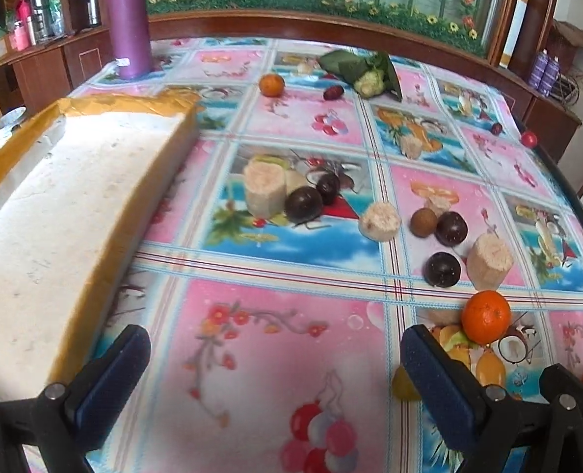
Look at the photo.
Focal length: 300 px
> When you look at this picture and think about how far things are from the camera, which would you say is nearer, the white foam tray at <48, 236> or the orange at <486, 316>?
the orange
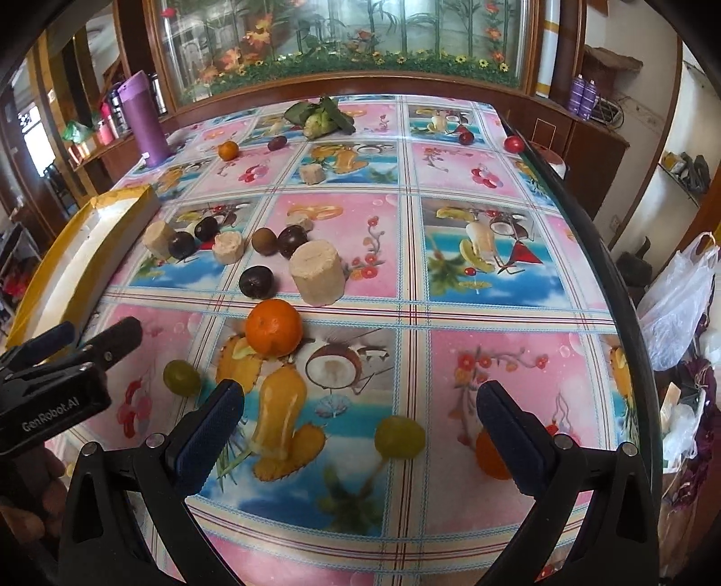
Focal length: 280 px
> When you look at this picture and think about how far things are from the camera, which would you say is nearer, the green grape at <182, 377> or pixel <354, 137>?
the green grape at <182, 377>
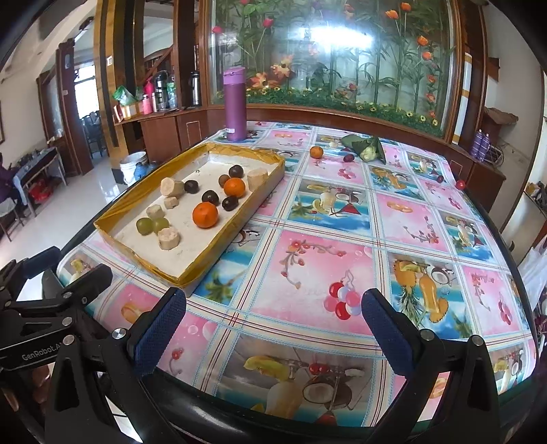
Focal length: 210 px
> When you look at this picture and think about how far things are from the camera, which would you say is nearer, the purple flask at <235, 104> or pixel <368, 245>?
pixel <368, 245>
